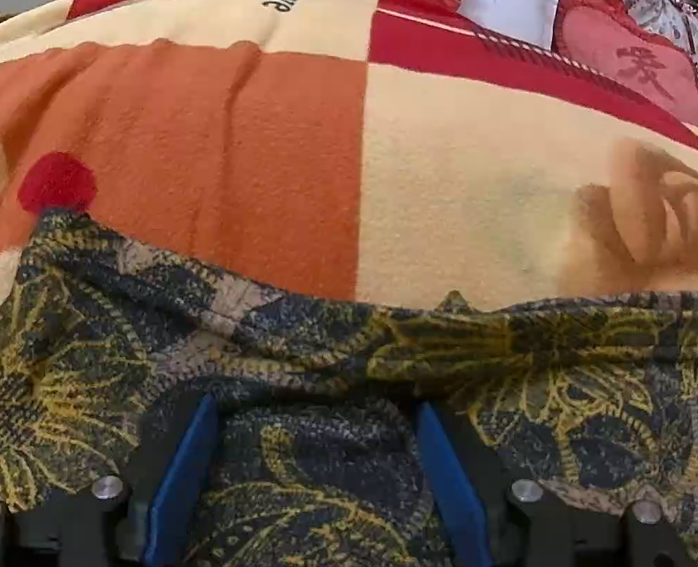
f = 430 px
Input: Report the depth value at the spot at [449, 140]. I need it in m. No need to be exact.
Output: The depth is 0.15 meters.
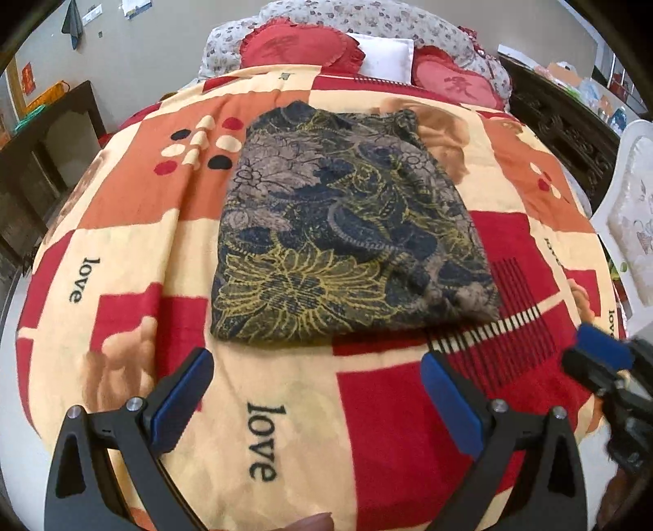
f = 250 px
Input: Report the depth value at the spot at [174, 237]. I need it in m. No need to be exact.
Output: The depth is 0.21 meters.
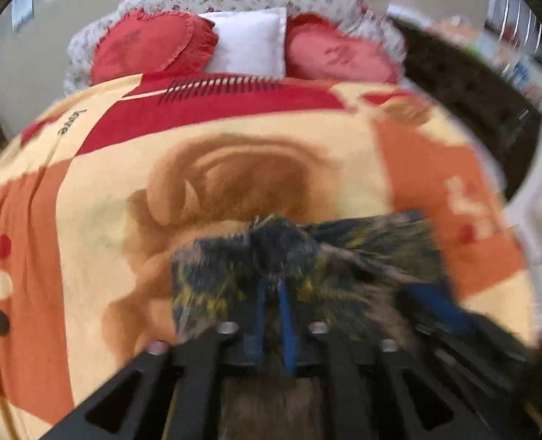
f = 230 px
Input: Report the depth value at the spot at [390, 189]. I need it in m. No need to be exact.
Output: The depth is 0.18 meters.
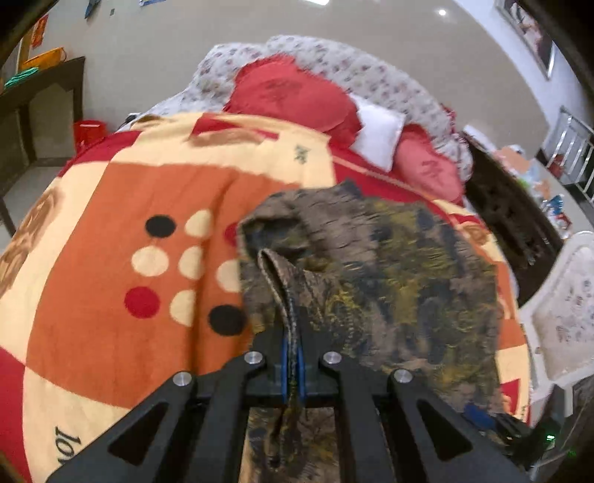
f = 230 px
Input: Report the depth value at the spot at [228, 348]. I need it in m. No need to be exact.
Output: The depth is 0.17 meters.
